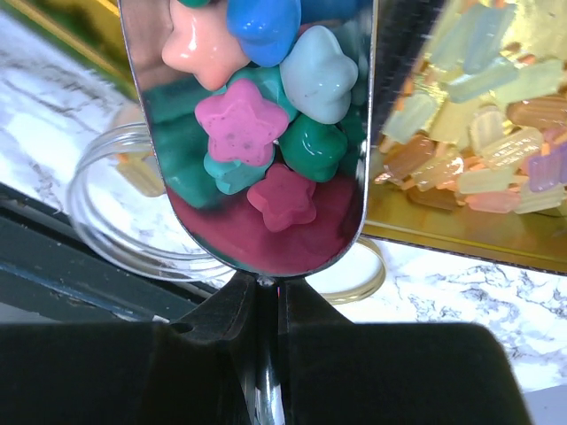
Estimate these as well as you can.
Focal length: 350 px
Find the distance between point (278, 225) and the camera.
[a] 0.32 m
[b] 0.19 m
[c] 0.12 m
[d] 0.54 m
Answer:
c
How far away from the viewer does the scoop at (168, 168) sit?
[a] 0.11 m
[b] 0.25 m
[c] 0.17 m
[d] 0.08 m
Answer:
a
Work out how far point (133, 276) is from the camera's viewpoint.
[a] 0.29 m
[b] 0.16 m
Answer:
a
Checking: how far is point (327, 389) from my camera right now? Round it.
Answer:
0.03 m.
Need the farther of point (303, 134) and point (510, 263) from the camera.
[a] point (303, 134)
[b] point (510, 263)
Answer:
b
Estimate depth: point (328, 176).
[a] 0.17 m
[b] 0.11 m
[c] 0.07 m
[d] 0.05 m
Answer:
b
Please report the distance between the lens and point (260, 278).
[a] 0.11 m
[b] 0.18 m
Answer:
a
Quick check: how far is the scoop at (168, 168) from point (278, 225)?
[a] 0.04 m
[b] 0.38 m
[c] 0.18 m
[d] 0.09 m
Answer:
a
